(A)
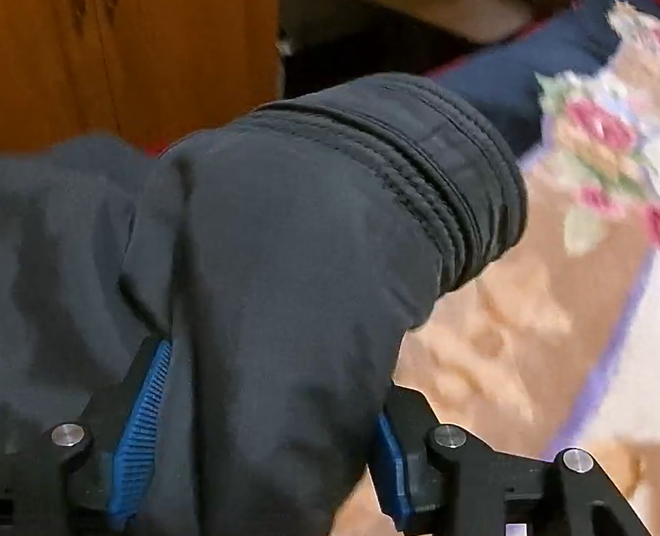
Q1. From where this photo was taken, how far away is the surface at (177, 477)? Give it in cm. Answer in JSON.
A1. {"answer_cm": 8.6}

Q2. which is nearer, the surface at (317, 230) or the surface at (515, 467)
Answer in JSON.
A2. {"answer": "surface at (515, 467)"}

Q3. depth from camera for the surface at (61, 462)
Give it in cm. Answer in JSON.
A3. {"answer_cm": 6.2}

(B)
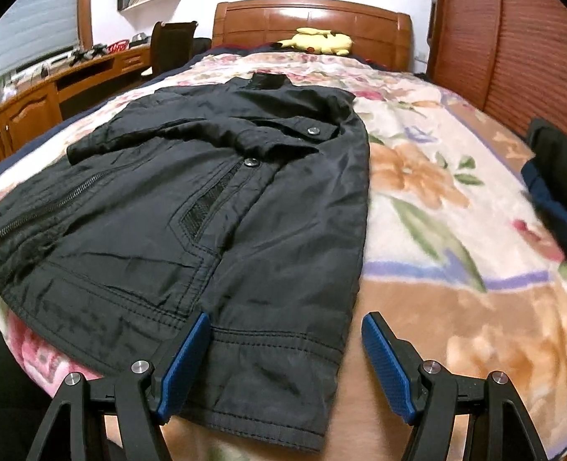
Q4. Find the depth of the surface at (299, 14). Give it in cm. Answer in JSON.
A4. {"answer_cm": 143.2}

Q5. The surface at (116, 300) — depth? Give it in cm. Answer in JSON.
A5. {"answer_cm": 12.3}

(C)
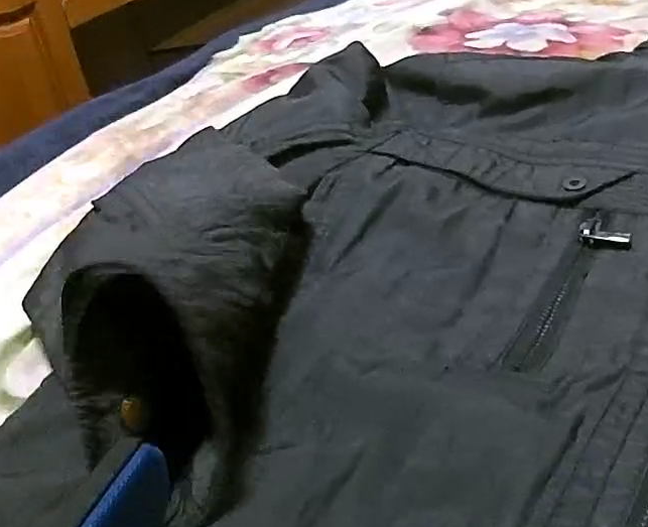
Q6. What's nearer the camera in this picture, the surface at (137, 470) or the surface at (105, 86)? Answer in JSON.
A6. {"answer": "surface at (137, 470)"}

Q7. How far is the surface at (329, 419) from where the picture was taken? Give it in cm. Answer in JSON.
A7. {"answer_cm": 24.2}

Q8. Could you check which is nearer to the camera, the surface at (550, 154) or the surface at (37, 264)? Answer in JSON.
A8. {"answer": "surface at (550, 154)"}

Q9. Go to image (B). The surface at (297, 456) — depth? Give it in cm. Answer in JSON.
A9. {"answer_cm": 7.7}

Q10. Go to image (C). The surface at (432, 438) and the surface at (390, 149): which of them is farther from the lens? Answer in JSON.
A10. {"answer": "surface at (390, 149)"}

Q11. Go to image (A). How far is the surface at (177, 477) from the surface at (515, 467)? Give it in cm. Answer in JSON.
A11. {"answer_cm": 6.7}

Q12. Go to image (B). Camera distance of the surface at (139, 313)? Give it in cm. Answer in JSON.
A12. {"answer_cm": 11.9}

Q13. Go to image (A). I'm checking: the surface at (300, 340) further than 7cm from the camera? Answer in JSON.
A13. {"answer": true}

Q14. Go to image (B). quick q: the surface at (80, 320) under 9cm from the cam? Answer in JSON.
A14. {"answer": false}

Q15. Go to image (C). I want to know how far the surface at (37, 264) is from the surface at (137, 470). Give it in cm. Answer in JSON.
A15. {"answer_cm": 39.3}

